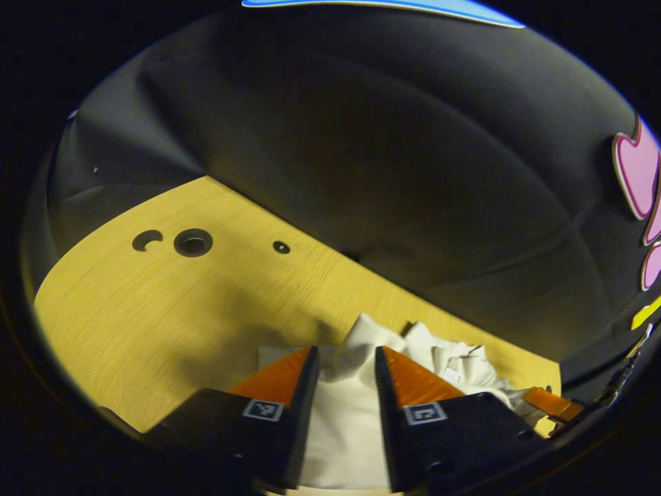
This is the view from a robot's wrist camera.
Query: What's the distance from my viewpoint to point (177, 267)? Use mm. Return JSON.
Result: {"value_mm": 209}
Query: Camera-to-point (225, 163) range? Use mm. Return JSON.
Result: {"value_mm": 274}
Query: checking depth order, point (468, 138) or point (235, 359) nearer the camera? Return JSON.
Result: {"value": "point (468, 138)"}
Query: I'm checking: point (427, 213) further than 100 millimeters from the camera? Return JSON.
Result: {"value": true}
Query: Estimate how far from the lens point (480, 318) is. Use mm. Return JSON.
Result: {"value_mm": 271}
